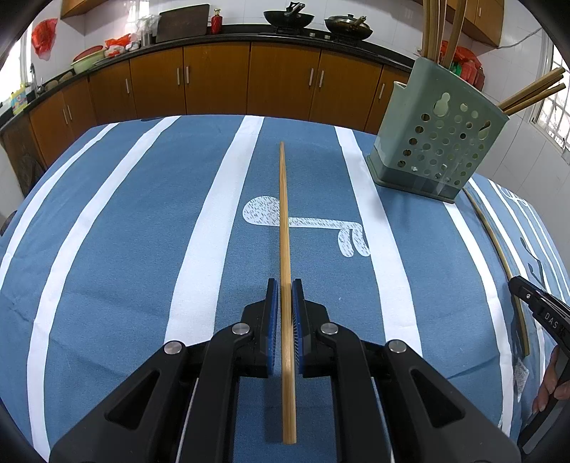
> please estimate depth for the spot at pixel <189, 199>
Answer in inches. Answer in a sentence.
The camera depth at the spot at pixel <189, 199> is 6.8 in.
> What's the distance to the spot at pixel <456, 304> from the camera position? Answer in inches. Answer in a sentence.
The camera sees the spot at pixel <456, 304> at a depth of 5.3 in.
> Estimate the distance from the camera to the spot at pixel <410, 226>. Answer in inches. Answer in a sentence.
The camera depth at the spot at pixel <410, 226> is 7.3 in.
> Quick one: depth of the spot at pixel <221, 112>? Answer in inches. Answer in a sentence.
The camera is separated from the spot at pixel <221, 112> by 46.1 in.
